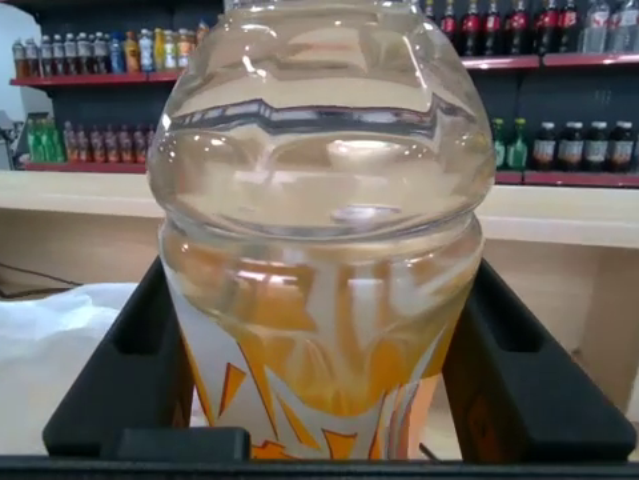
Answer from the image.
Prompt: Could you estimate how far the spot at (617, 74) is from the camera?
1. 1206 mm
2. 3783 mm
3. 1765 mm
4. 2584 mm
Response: 3. 1765 mm

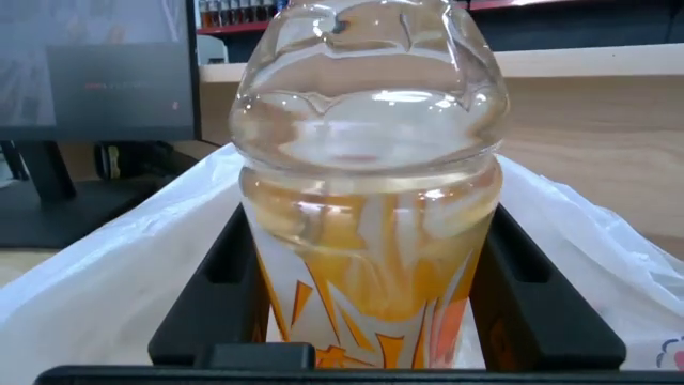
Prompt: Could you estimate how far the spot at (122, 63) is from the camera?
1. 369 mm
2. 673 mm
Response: 1. 369 mm

